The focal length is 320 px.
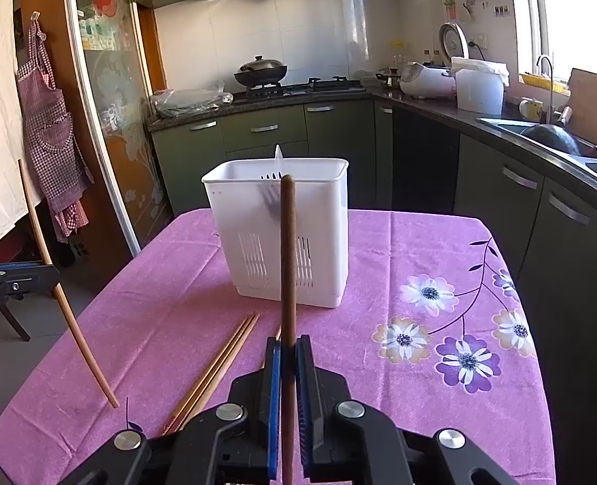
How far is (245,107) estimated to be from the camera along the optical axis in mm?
1661

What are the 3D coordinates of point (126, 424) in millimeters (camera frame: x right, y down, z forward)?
(-168, 175, 248)

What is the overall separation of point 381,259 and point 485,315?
0.165 metres

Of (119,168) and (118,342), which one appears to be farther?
(119,168)

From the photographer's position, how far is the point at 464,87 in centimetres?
106.7

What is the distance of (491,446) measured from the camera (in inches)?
7.71

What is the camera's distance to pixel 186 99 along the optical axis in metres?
1.689

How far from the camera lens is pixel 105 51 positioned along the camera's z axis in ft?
3.783

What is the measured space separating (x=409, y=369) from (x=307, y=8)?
7.775 feet

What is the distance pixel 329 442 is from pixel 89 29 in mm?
1671

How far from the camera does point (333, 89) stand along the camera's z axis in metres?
1.807

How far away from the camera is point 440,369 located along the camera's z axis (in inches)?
10.90

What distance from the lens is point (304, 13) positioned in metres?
1.871

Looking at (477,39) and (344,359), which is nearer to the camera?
(344,359)

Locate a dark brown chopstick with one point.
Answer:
[288,266]

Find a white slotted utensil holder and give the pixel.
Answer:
(322,222)

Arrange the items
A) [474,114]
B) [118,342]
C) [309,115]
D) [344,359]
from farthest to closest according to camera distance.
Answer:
[309,115] → [474,114] → [118,342] → [344,359]

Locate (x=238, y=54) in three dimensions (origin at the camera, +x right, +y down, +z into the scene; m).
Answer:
(-0.398, -1.317, 1.963)

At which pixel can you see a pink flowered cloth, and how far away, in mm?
[417, 387], 264 mm

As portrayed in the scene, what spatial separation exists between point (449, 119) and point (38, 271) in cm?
115.7
